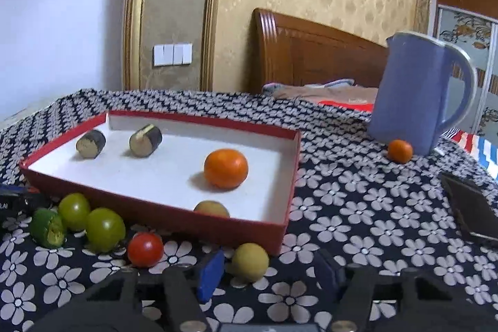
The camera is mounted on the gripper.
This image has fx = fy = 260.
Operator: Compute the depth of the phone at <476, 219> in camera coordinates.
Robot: about 9.7in
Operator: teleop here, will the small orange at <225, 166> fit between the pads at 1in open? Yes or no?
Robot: no
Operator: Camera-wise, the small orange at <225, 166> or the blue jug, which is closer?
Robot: the small orange
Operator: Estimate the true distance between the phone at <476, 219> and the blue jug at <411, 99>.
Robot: about 10.3in
